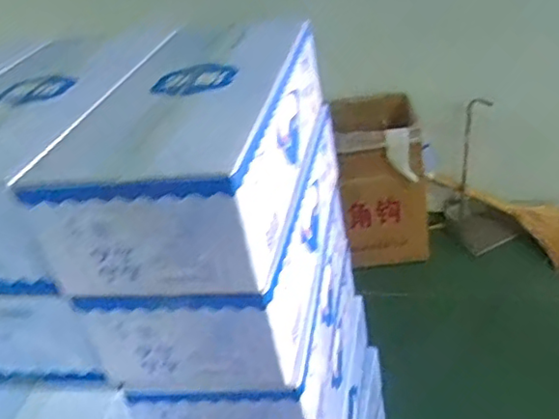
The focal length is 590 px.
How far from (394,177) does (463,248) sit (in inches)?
19.25

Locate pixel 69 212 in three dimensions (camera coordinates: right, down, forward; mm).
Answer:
(-168, 3, 502)

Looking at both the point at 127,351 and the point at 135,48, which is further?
the point at 135,48

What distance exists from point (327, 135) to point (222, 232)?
1.251 ft

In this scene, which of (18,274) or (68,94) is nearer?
(18,274)

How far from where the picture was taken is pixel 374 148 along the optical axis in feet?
7.299

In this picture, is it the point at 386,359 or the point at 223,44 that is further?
the point at 386,359

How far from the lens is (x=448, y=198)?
8.826ft

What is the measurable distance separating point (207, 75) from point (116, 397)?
34.3 centimetres

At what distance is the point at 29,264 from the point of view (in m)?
0.546

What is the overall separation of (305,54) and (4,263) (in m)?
0.403

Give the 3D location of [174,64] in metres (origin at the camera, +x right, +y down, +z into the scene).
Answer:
(-0.118, -0.165, 0.692)

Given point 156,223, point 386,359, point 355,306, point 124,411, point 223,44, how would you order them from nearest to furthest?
point 156,223, point 124,411, point 223,44, point 355,306, point 386,359

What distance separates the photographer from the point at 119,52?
30.30 inches

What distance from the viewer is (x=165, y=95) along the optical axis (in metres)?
0.622

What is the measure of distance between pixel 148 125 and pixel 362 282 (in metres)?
2.112

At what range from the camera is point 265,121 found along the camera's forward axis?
1.829 ft

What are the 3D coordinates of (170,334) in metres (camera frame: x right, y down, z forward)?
(-0.101, 0.117, 0.569)

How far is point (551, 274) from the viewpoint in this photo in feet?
7.992

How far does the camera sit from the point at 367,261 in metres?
2.593

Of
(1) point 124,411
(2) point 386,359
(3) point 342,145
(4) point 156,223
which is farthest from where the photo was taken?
(2) point 386,359

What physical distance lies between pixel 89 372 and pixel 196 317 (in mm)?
156

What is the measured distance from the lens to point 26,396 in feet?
2.074
